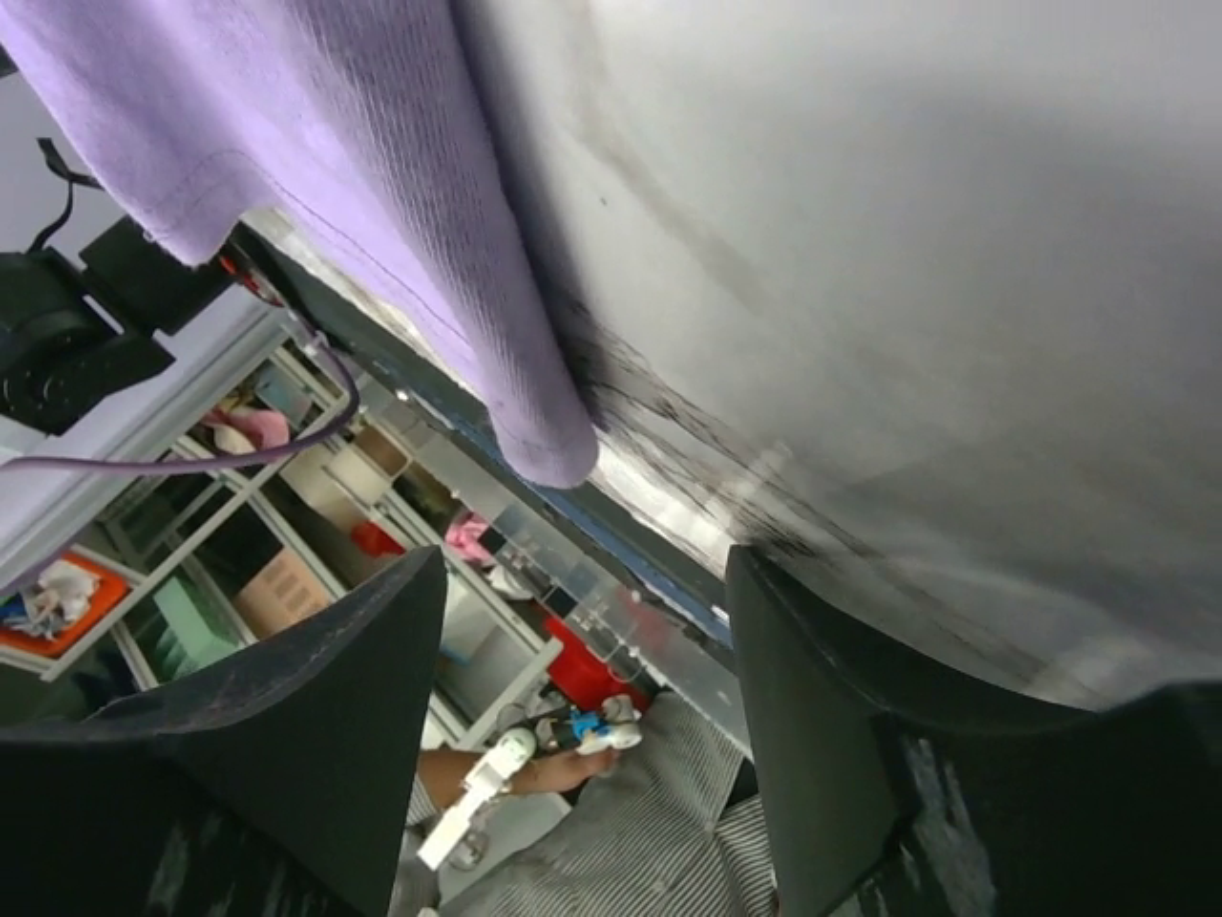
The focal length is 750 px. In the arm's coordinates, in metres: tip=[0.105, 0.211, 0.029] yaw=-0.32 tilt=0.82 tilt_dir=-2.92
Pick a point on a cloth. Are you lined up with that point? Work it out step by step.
Cloth: pixel (226, 77)
Spot straight below the gripper: (660, 480)
Gap right in the picture ≈ -0.095 m
Gap up in the picture ≈ 0.048 m
Picture right, in the arm's axes = (cos(yaw), sin(yaw)) = (cos(-0.32), sin(-0.32)) = (0.949, -0.315)
Picture up, in the arm's axes = (-sin(yaw), cos(yaw)) = (0.315, 0.949)
Move = gap right × picture right + gap up × picture up = -0.095 × (0.949, -0.315) + 0.048 × (0.315, 0.949) = (-0.075, 0.075) m
Target = tip + move = (0.105, 0.211) + (-0.075, 0.075) = (0.030, 0.286) m
Length of the move = √((-0.075)² + 0.075²) = 0.106 m
Lined up (within 0.02 m)? 0.106 ≥ 0.02, so no
